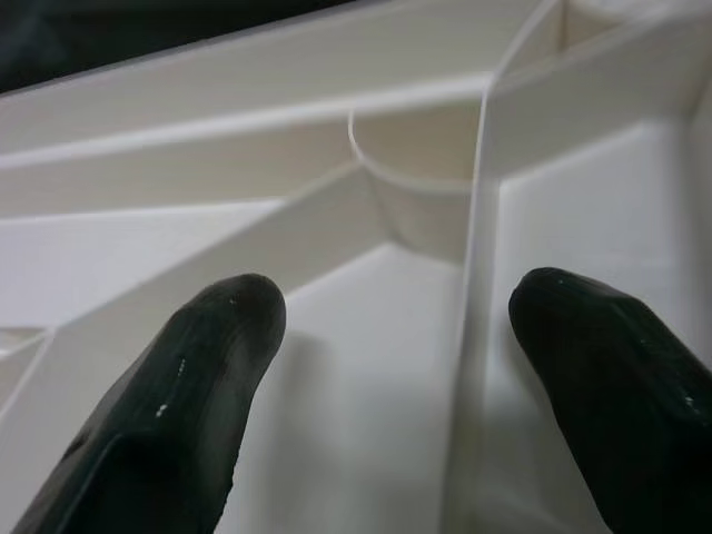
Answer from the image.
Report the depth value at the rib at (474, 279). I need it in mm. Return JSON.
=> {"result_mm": 111}
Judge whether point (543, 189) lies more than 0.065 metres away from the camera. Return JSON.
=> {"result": true}
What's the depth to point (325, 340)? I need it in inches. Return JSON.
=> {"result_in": 5.2}
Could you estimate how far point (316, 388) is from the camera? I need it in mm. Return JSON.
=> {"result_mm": 123}
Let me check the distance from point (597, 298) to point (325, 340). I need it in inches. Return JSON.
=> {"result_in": 3.0}
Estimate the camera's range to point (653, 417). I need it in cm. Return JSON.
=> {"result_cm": 5.9}
